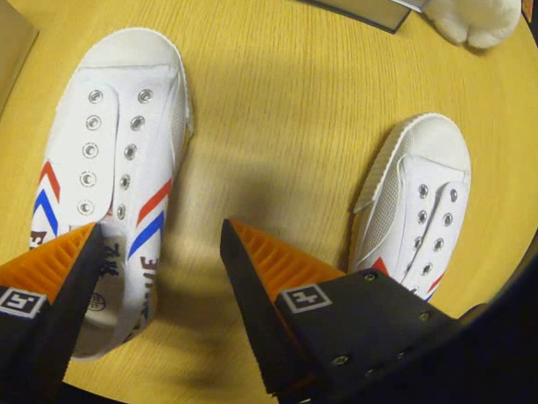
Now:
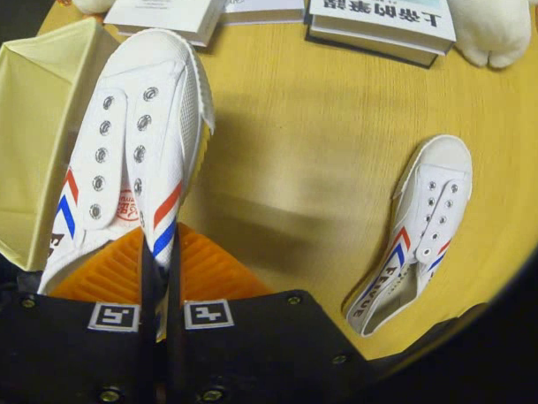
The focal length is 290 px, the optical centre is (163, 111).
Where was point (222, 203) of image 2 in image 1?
hidden
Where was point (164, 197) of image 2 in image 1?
moved
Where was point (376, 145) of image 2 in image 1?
[324, 123]
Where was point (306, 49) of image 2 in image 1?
out of view
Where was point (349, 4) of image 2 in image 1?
out of view
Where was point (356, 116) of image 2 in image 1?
[292, 79]
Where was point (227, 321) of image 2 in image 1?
on the gripper
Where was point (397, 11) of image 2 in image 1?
out of view
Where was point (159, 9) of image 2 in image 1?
out of view
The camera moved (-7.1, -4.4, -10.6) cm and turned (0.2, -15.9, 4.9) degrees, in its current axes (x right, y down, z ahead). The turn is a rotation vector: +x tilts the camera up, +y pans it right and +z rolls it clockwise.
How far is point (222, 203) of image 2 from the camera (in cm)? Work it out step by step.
Same point in image 1: hidden, so can't triangulate
Depth ≈ 31.3 cm
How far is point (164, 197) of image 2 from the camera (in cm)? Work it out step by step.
Same point in image 1: it moved, so can't triangulate
Depth ≈ 11.4 cm
